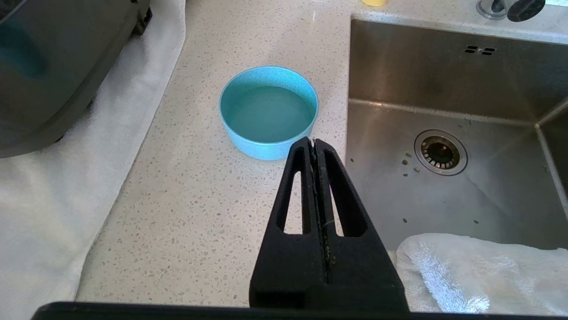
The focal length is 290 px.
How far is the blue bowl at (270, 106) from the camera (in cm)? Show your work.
Physical size ≈ 11.9 cm
Endpoints: (233, 142), (302, 76)
Apparent size = √((302 − 233)² + (142 − 76)²) = 95 px
Distance from the camera = focal length × physical size / apparent size = 290 × 11.9 / 95 = 36.3 cm
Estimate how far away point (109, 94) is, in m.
0.380
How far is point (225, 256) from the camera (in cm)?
29.5
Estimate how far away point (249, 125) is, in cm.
35.8
